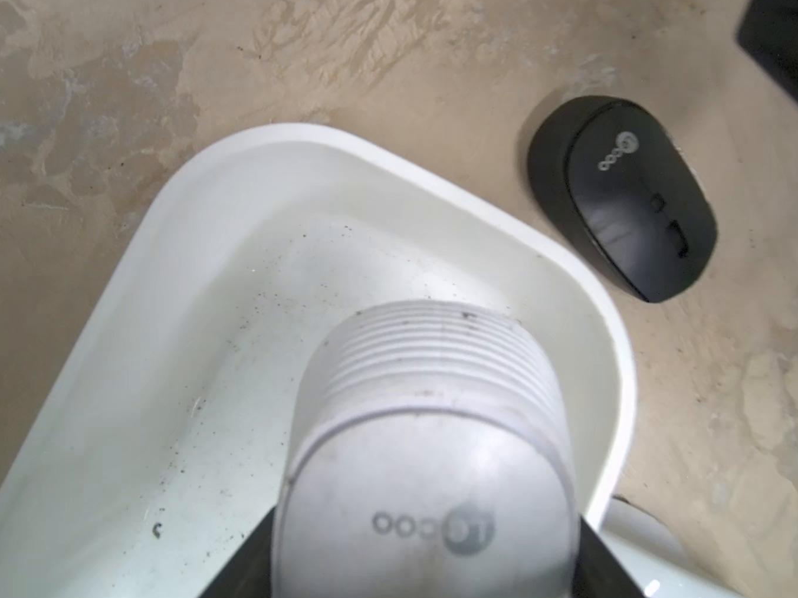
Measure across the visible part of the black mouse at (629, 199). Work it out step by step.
Real size ≈ 8.9 cm
Opposite edges: (553, 112), (697, 277)
Apparent size = √((697 − 553)² + (277 − 112)²) = 219 px
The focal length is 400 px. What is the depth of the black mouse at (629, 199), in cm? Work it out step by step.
Distance = focal length × real size ÷ apparent size = 400 × 8.9 ÷ 219 = 16.3 cm
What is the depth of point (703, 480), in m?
0.187
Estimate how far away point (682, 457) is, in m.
0.187
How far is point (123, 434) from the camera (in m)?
0.166
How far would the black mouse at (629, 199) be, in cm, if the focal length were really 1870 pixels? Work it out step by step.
Distance = focal length × real size ÷ apparent size = 1870 × 8.9 ÷ 219 = 76.0 cm
